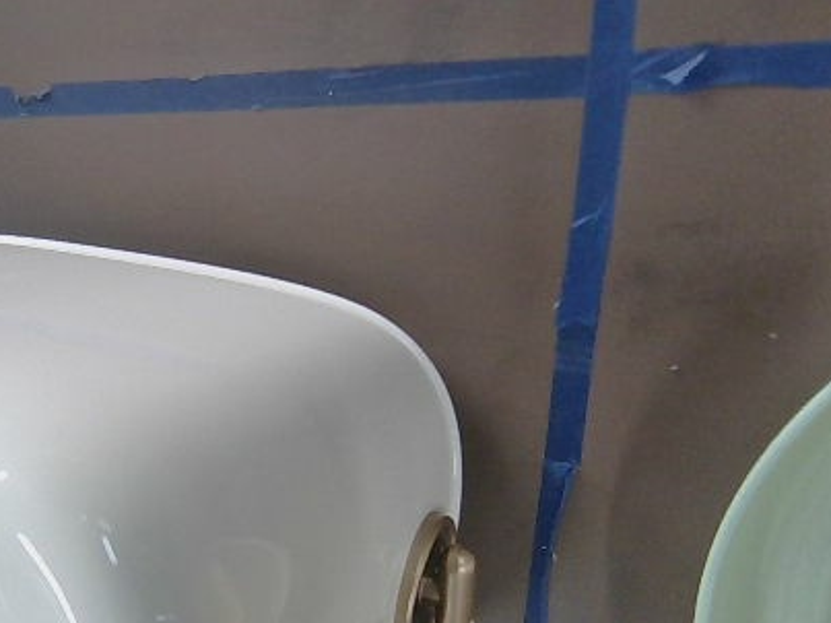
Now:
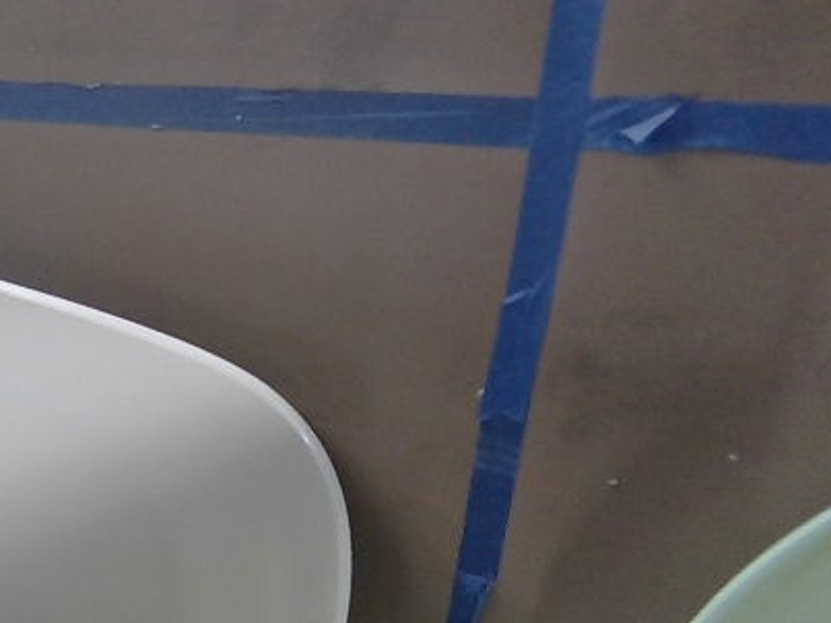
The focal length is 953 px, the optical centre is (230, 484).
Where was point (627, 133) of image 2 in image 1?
[667, 77]
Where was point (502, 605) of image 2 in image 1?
[584, 484]
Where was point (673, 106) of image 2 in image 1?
[702, 52]
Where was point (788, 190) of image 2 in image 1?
[803, 112]
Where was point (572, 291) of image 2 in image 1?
[629, 212]
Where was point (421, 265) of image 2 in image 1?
[498, 203]
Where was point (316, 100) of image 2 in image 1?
[399, 73]
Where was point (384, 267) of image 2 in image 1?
[466, 208]
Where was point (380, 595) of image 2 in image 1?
[477, 489]
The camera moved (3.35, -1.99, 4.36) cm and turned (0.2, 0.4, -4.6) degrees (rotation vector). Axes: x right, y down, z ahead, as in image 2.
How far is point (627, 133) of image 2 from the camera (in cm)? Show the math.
Same point in image 1: (667, 77)
Lens distortion: small
With the camera's turn undone = (667, 77) rotated by (-0.2, -0.4, 4.6) degrees = (689, 118)
Shift in x = 689 − 627 = 62 px
Pixels from centre = 689 − 230 = 459 px
Depth = (focal length × move right − pixels from centre × move ahead) ÷ shift = (953 × 3.35 − 459 × 4.36) ÷ 62 = (3192.55 − 2001.24) ÷ 62 = 1191.31 ÷ 62 = 19.2 cm
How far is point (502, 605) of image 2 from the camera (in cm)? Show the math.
Same point in image 1: (584, 484)
Lens distortion: small
With the camera's turn undone = (584, 484) rotated by (-0.2, -0.4, 4.6) degrees = (575, 515)
Shift in y = 515 − 605 = -90 px
Pixels from centre = 515 − 484 = 31 px
Depth = (focal length × move down − pixels from centre × move ahead) ÷ shift = (953 × (-1.99) − 31 × 4.36) ÷ (-90) = (-1896.47 − 135.16) ÷ (-90) = -2031.63 ÷ (-90) = 22.6 cm
